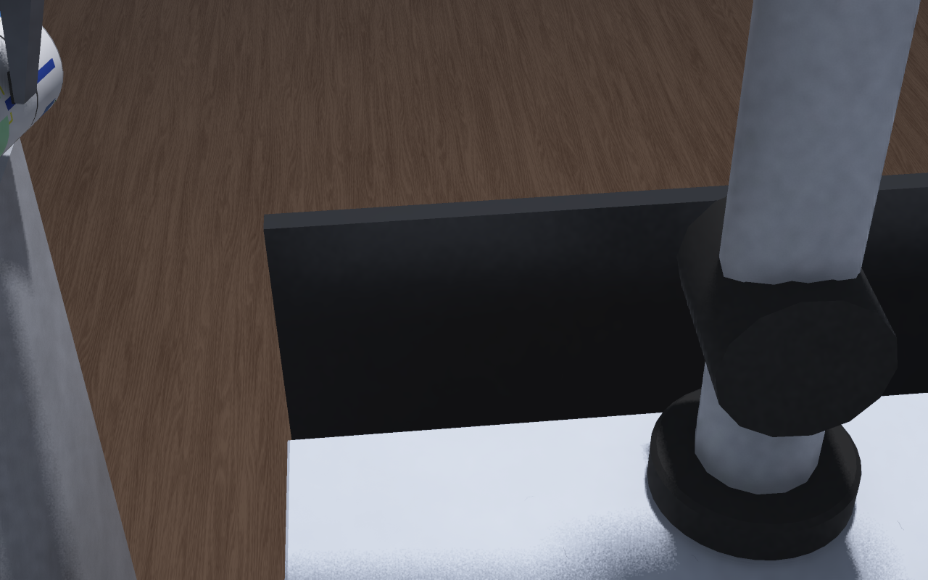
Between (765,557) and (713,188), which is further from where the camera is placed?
(713,188)

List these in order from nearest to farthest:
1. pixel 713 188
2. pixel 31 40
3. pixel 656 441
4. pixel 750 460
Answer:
1. pixel 31 40
2. pixel 750 460
3. pixel 656 441
4. pixel 713 188

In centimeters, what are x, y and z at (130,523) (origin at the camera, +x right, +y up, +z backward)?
(-48.4, -33.8, -185.1)

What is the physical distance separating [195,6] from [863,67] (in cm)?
274.2

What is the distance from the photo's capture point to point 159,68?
2929 mm

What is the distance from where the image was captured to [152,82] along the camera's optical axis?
9.443 ft

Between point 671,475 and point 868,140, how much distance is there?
28.2 centimetres

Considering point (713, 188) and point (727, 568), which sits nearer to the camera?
point (727, 568)

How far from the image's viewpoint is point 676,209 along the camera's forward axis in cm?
99.6

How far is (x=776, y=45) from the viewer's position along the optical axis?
2.168 ft

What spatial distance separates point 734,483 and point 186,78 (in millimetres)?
2279

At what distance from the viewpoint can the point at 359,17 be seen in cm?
312.2

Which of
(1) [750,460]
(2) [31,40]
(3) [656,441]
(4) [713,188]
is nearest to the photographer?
(2) [31,40]

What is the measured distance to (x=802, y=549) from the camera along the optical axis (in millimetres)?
839

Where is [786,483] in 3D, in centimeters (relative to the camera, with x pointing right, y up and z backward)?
(21.3, -12.8, -84.1)

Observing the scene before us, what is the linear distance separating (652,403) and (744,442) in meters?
0.30

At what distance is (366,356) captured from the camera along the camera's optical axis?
1.06m

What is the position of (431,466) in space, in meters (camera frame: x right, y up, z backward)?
(-0.023, -0.127, -0.916)

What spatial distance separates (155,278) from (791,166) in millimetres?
1775

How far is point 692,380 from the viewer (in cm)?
111.2

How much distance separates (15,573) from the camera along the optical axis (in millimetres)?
709

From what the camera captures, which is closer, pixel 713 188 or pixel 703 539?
pixel 703 539

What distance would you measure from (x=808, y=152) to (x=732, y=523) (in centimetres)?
26.8
